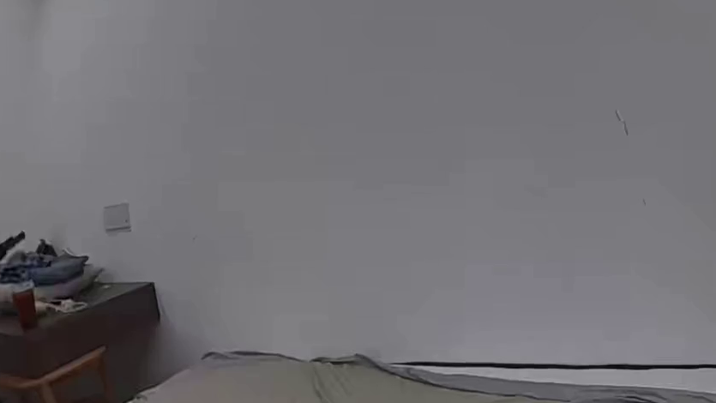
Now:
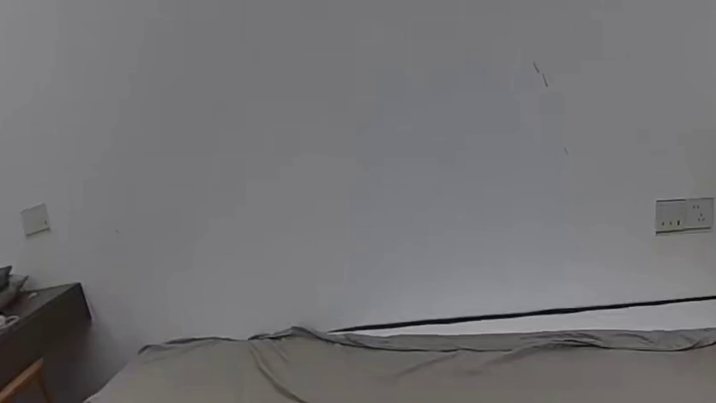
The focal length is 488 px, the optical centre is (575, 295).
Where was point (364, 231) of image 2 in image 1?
[436, 268]
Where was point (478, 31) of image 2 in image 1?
[560, 76]
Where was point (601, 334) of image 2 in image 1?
[666, 394]
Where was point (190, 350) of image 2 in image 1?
[253, 363]
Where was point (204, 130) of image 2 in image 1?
[287, 154]
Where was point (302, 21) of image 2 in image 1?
[388, 56]
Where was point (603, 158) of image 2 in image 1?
[681, 211]
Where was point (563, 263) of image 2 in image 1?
[634, 318]
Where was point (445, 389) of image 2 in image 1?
out of view
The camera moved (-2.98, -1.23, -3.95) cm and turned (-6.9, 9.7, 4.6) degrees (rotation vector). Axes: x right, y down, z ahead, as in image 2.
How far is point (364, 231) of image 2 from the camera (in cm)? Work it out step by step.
Match in image 1: (436, 268)
Lens distortion: too large to triangulate
Depth by eye ≈ 118.7 cm
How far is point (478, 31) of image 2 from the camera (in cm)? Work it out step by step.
Match in image 1: (560, 76)
Lens distortion: too large to triangulate
Depth by eye ≈ 104.0 cm
